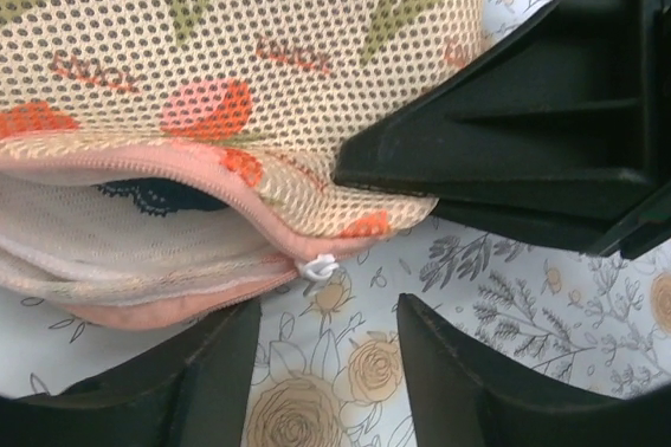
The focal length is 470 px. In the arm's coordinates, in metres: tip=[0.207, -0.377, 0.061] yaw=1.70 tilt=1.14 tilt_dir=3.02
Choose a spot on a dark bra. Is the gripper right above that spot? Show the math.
Dark bra: pixel (157, 198)
Spot straight below the gripper: (283, 310)
Error right in the image ≈ -0.053 m
Error up in the image ≈ 0.028 m
Image right, in the arm's axes = (cos(yaw), sin(yaw)) = (cos(1.70), sin(1.70)) = (-0.129, 0.992)
Image up, in the arm's axes = (-sin(yaw), cos(yaw)) = (-0.992, -0.129)
Move = error right * image right + error up * image up = -0.053 * (-0.129, 0.992) + 0.028 * (-0.992, -0.129) = (-0.021, -0.056) m
Target = tip + move = (0.207, -0.377) + (-0.021, -0.056) = (0.186, -0.433) m
Distance to move = sqrt((-0.021)^2 + (-0.056)^2) = 0.060 m
Lined up (within 0.02 m)? 0.060 >= 0.02, so no
